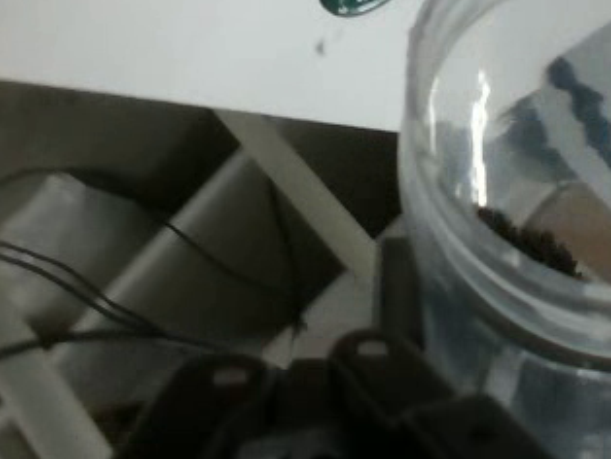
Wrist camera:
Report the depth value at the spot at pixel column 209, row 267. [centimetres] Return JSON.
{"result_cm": 141.5}

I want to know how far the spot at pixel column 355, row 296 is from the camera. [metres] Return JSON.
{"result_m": 1.224}

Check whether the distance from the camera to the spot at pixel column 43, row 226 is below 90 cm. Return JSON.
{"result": false}

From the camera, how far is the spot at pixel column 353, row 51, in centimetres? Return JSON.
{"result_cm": 56.8}

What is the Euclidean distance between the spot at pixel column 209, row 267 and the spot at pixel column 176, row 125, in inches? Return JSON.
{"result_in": 8.7}

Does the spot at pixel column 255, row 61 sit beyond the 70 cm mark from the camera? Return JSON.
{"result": false}

